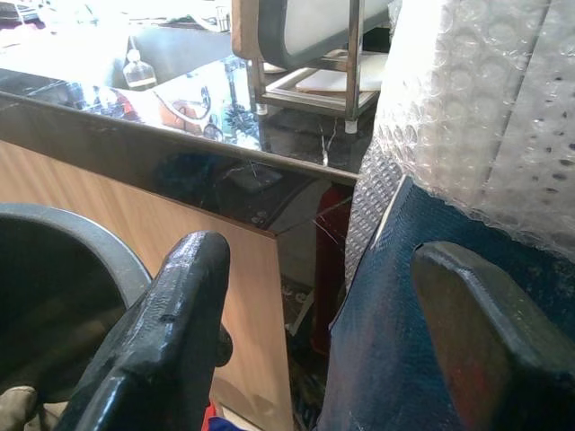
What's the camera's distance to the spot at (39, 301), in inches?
About 8.3 inches from the camera.

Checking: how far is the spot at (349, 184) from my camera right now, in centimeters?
30.9 centimeters.

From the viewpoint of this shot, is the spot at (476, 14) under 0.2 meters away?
Yes

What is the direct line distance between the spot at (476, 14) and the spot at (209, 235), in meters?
It comes to 0.095 meters.

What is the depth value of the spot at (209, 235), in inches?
3.6 inches.

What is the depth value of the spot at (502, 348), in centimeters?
That's 6.2 centimeters.

